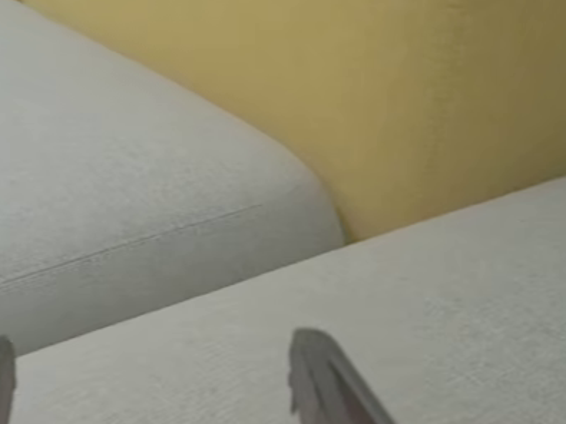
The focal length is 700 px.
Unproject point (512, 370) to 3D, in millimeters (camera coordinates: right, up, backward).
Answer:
(106, -75, -346)

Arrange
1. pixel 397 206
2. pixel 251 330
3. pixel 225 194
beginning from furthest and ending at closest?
pixel 397 206 → pixel 225 194 → pixel 251 330

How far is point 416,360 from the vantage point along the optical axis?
13.87 inches

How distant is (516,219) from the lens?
50.9 centimetres

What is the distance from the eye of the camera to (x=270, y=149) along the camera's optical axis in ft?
2.249

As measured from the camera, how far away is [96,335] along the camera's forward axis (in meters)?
0.373

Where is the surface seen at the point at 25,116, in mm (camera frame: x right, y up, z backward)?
(-252, 96, -671)

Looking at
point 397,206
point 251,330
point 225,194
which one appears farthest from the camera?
point 397,206

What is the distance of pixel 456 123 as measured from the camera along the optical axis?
63.7 centimetres

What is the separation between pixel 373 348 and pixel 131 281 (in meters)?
0.238

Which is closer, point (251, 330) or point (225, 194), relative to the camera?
point (251, 330)

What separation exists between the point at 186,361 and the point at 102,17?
2.855 ft

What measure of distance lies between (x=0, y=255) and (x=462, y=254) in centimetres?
31.9

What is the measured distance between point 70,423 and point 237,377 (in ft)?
0.273

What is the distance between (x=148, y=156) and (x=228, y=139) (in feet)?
0.297

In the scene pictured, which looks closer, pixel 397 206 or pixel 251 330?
pixel 251 330

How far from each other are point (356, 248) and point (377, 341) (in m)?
0.119

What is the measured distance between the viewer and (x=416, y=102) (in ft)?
2.088

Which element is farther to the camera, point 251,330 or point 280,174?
point 280,174

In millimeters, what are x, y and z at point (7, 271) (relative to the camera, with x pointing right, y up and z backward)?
(-201, -42, -490)

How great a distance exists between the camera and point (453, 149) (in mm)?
649

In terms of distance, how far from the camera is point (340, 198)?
2.368 ft

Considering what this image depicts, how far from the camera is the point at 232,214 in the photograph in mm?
595
